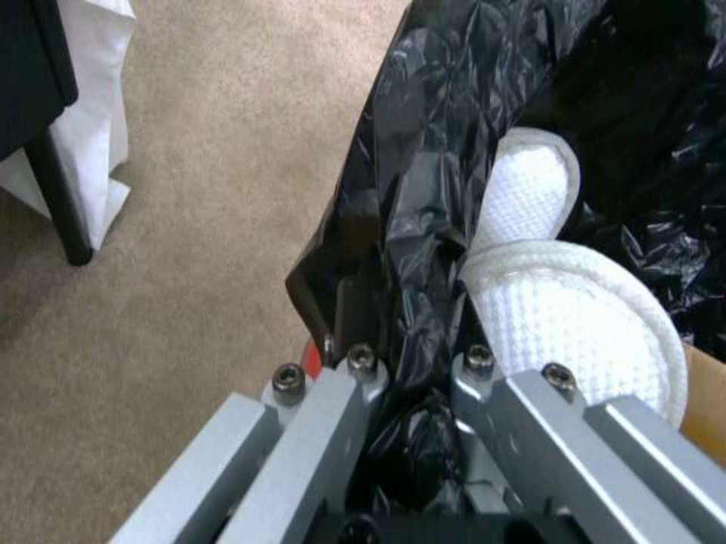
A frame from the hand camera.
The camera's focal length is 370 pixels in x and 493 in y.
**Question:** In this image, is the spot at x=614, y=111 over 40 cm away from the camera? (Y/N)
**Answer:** N

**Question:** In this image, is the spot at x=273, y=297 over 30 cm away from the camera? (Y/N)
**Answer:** Y

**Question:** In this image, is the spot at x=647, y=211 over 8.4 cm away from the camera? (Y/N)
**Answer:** Y

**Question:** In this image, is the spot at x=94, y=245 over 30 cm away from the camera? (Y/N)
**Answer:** Y

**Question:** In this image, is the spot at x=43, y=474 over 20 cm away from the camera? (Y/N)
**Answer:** Y

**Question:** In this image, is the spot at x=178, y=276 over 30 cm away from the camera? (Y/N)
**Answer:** Y

